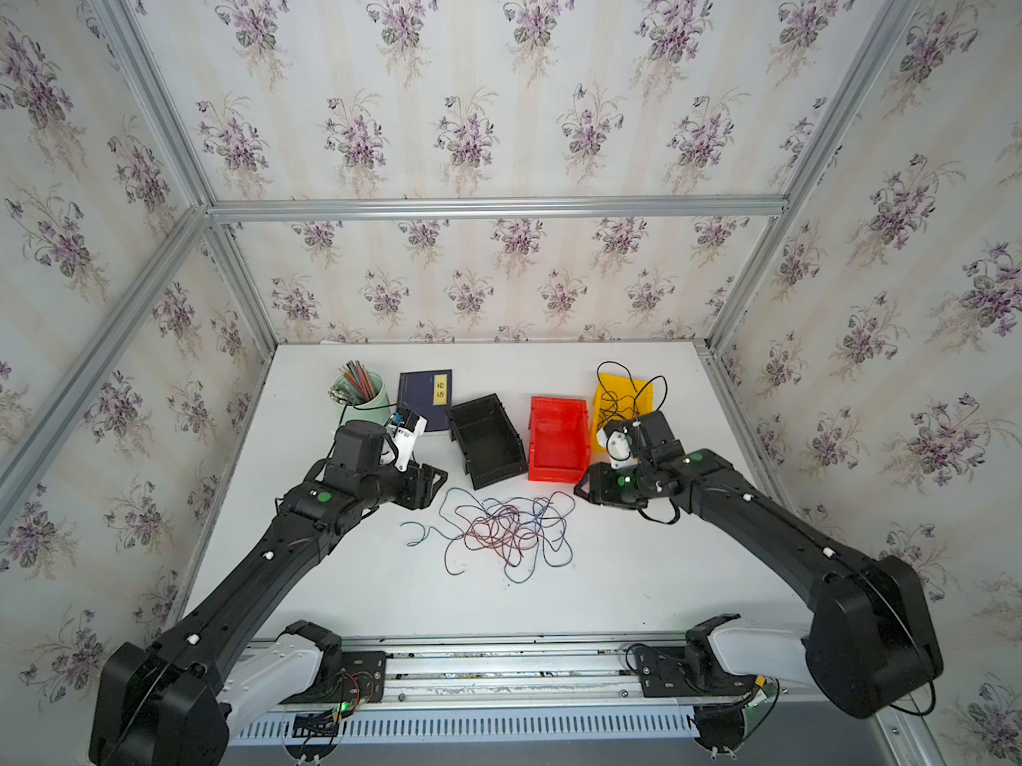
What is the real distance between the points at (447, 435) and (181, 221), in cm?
67.1
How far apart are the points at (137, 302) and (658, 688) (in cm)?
102.6
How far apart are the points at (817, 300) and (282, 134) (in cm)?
109.8
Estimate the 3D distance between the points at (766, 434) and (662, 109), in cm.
73.8
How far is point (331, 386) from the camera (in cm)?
92.5
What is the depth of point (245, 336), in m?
1.153
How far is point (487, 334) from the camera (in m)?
1.247
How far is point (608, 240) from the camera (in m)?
1.063
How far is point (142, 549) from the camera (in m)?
0.801
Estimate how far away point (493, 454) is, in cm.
112.1
